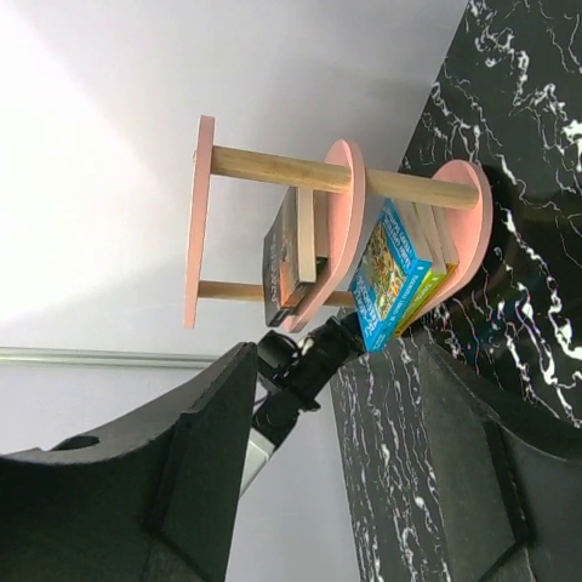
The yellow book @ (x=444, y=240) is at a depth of 62 centimeters.
